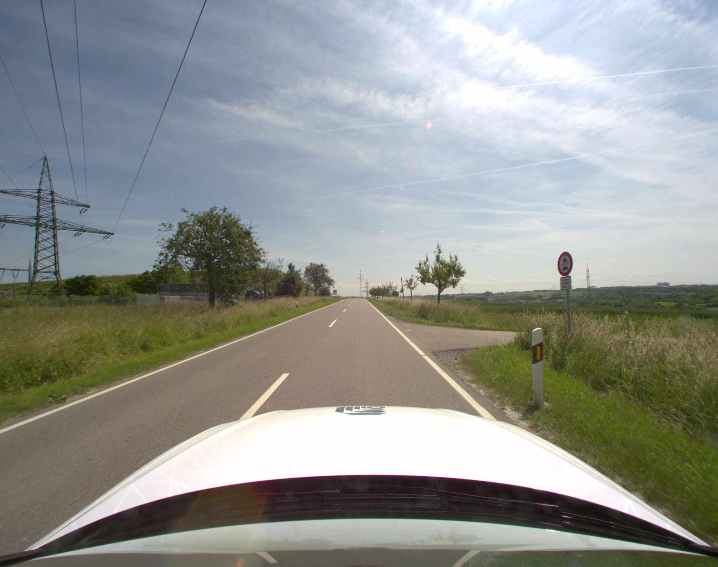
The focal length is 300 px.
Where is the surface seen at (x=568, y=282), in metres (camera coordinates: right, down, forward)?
(5.07, -0.01, 7.40)

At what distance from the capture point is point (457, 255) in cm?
2039

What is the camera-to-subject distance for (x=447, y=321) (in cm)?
1597

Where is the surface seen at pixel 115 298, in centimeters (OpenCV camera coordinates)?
(-4341, 256, 5355)

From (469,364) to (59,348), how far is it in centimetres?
915

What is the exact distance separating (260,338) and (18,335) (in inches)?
243

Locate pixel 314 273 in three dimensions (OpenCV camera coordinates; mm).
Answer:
(-8559, -1880, 58276)

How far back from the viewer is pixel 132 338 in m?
9.16

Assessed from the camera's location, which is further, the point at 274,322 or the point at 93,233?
the point at 93,233

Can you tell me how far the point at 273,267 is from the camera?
2842 cm

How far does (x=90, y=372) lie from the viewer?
635 centimetres

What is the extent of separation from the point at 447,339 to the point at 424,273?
11.1 m

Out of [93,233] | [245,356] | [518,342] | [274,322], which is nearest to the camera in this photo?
[245,356]

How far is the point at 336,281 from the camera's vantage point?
210ft

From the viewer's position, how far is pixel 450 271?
66.0ft

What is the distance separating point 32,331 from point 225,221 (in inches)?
440

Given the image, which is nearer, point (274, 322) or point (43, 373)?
point (43, 373)

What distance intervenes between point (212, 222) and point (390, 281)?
48228mm

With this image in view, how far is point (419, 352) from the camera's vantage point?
7830 millimetres

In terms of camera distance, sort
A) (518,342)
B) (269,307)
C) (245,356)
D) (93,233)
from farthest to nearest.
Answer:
1. (93,233)
2. (269,307)
3. (518,342)
4. (245,356)

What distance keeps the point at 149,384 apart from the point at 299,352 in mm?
3301

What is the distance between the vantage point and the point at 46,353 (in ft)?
20.9

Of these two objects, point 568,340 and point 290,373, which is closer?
point 290,373
